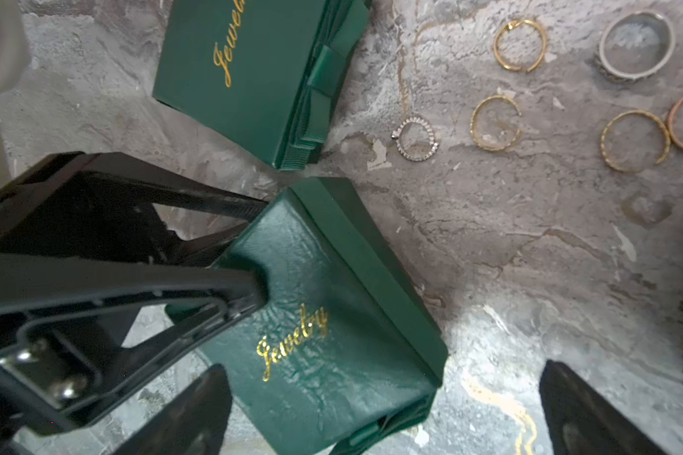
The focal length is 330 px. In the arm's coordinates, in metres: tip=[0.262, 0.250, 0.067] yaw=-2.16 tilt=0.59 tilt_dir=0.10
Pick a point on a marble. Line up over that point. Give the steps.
Marble: at (543, 246)
Where the gripper would land: (422, 343)
Error right in the image ≈ 0.041 m
Error up in the image ≈ 0.032 m
Image right, in the arm's axes = (cos(yaw), sin(yaw)) = (cos(-2.16), sin(-2.16)) = (-0.556, -0.831)
Image up, in the arm's axes = (-sin(yaw), cos(yaw)) = (0.831, -0.556)
Move = error right × image right + error up × image up = 0.041 × (-0.556, -0.831) + 0.032 × (0.831, -0.556) = (0.004, -0.052) m
Target = tip + move = (0.262, 0.250) + (0.004, -0.052) = (0.266, 0.198) m
Length of the move = √(0.004² + (-0.052)²) = 0.052 m
Lined up before moving (within 0.02 m)? 0.052 ≥ 0.02, so no
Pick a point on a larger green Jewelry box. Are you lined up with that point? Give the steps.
Larger green Jewelry box: at (271, 3)
Where the gripper would land: (422, 343)
Error right in the image ≈ -0.062 m
Error up in the image ≈ 0.123 m
Image right, in the arm's axes = (cos(yaw), sin(yaw)) = (cos(-2.16), sin(-2.16)) = (-0.556, -0.831)
Image up, in the arm's axes = (-sin(yaw), cos(yaw)) = (0.831, -0.556)
Move = error right × image right + error up × image up = -0.062 × (-0.556, -0.831) + 0.123 × (0.831, -0.556) = (0.137, -0.017) m
Target = tip + move = (0.262, 0.250) + (0.137, -0.017) = (0.399, 0.233) m
Length of the move = √(0.137² + (-0.017)²) = 0.138 m
Lined up (within 0.02 m)? 0.138 ≥ 0.02, so no
